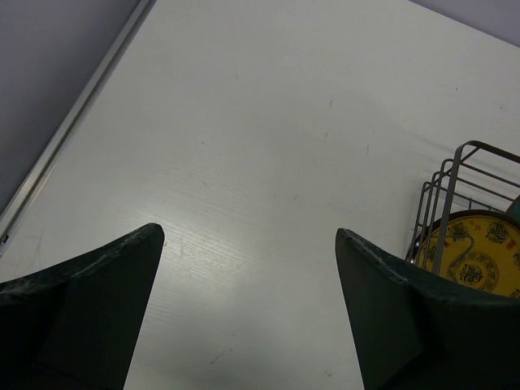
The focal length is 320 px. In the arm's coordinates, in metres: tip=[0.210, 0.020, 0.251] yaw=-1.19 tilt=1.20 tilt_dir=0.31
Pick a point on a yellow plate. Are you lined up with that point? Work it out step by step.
Yellow plate: pixel (488, 268)
Going straight down, the gripper lands at: (219, 273)
Error right in the picture ≈ 0.284 m
Error up in the picture ≈ 0.005 m
Picture right, in the arm's axes = (cos(yaw), sin(yaw)) = (cos(-1.19), sin(-1.19)) = (0.372, -0.928)
Picture up, in the arm's axes = (-sin(yaw), cos(yaw)) = (0.928, 0.372)
Move = error right × picture right + error up × picture up = 0.284 × (0.372, -0.928) + 0.005 × (0.928, 0.372) = (0.110, -0.262) m
New position = tip + move = (0.210, 0.020) + (0.110, -0.262) = (0.320, -0.242) m
Length of the move = √(0.110² + (-0.262)²) = 0.284 m
Lined up (within 0.02 m)? 0.284 ≥ 0.02, so no
